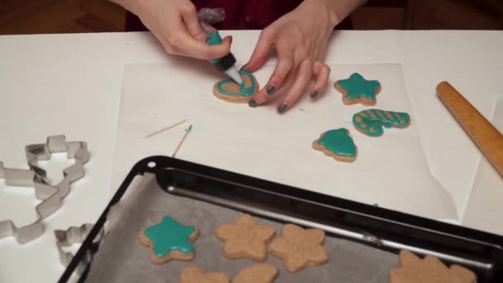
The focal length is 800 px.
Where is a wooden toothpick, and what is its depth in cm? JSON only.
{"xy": [166, 128], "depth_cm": 103.6}
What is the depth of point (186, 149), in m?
1.006
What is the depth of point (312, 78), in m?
1.130
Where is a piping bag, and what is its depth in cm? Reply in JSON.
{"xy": [223, 60], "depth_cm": 108.3}
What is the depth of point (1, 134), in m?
1.015
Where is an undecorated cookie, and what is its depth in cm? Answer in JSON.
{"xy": [245, 238], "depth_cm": 86.8}
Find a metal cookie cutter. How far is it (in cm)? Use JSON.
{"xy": [74, 239], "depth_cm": 87.8}
